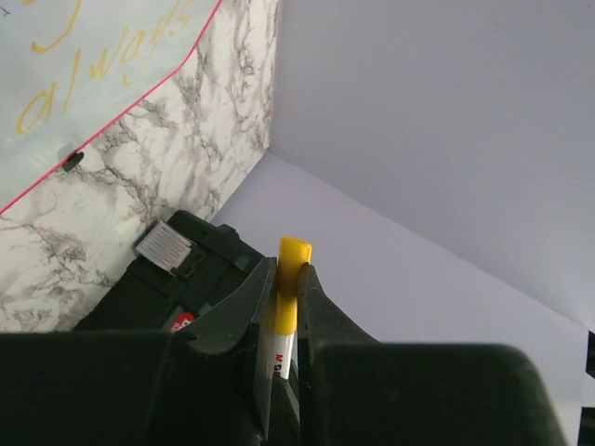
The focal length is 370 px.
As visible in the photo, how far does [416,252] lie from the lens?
936 mm

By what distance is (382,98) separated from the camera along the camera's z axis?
2.227ft

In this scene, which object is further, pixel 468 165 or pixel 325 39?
pixel 468 165

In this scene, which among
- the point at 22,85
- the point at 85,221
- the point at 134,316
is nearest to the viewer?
the point at 22,85

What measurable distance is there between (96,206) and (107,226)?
0.162 feet

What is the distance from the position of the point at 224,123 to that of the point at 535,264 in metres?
0.743

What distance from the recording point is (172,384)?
3.2cm

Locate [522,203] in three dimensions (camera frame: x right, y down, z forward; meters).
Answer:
(0.436, -0.046, 0.705)

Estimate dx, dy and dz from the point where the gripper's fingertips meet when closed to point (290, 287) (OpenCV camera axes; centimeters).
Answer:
(0.3, 0.0, -3.7)

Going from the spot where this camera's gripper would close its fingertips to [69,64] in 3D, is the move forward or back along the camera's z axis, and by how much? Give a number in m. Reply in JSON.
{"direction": "forward", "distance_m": 0.052}

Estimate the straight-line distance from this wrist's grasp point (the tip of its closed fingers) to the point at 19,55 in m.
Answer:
0.151

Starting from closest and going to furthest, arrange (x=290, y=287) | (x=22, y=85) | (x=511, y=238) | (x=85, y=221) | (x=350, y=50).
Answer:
(x=290, y=287) → (x=22, y=85) → (x=85, y=221) → (x=350, y=50) → (x=511, y=238)

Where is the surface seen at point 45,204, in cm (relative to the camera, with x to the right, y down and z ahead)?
(-27.1, -2.4, 38.2)

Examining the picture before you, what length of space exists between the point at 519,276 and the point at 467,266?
11.9 cm

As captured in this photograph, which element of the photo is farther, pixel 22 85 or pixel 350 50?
pixel 350 50

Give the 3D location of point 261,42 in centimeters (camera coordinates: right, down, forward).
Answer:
(-6.6, -32.1, 62.8)

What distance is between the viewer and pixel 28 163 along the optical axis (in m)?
0.263

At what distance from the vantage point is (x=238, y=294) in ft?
0.342

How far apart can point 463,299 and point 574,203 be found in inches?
13.59

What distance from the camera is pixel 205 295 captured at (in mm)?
599

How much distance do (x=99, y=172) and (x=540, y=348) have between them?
988 mm

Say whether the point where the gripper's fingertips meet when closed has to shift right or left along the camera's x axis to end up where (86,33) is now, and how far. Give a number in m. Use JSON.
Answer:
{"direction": "left", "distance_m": 0.107}

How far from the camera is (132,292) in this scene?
0.598 metres

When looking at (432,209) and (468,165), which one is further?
(432,209)

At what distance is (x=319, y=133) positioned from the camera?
849mm

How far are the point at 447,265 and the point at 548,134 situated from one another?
1.426 ft

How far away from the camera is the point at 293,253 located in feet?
0.461
